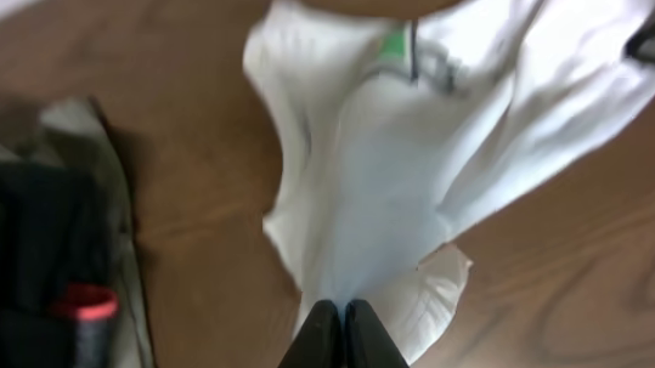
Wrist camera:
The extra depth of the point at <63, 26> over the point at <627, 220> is 12.3 cm.
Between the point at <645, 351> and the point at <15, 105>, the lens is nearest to the point at <645, 351>.
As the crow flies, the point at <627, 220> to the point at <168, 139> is 43.9 cm.
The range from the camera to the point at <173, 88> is 42.0 cm.
